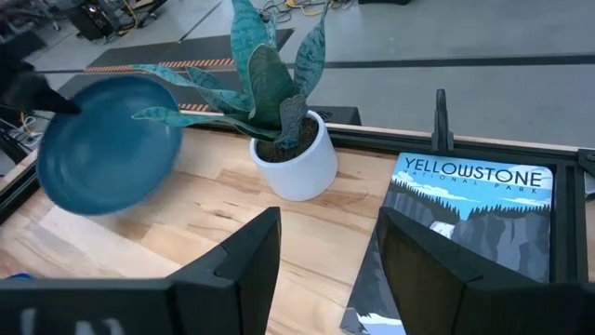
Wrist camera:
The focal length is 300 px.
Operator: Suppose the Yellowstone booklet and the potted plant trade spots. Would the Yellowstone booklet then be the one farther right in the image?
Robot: no
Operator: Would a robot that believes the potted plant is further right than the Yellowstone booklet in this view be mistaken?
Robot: yes
